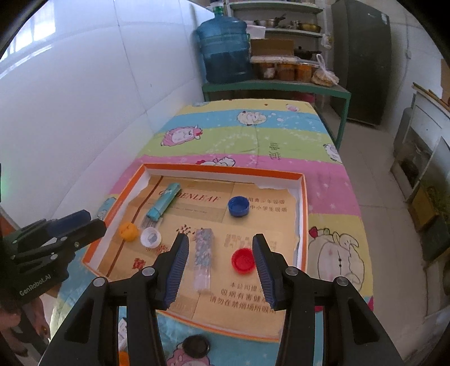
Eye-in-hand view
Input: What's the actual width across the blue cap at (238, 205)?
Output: I'd say 0.030 metres.
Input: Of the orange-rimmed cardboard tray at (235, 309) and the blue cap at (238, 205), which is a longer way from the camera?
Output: That would be the blue cap.
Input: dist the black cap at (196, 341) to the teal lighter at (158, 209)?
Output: Roughly 0.195 metres in a straight line.
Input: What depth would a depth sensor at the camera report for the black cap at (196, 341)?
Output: 0.136 metres.
